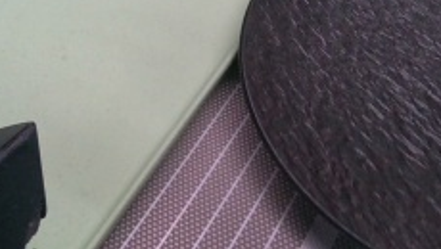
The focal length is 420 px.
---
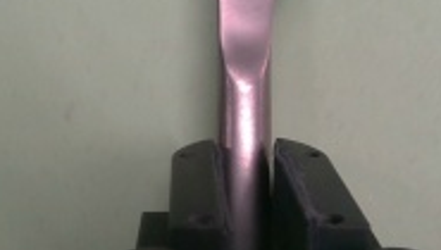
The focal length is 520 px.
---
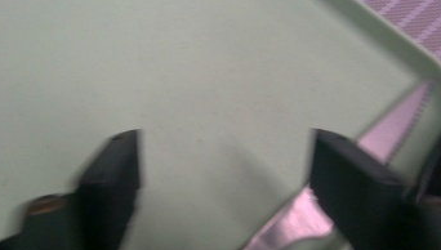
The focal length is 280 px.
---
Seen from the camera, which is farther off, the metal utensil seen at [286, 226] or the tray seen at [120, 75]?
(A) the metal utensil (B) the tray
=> B
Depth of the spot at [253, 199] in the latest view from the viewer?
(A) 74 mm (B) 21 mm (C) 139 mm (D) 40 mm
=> C
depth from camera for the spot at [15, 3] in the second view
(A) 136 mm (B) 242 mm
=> A
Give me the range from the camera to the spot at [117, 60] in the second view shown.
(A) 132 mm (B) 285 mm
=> A
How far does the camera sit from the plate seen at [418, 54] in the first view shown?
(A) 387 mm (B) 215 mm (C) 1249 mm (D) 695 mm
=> B
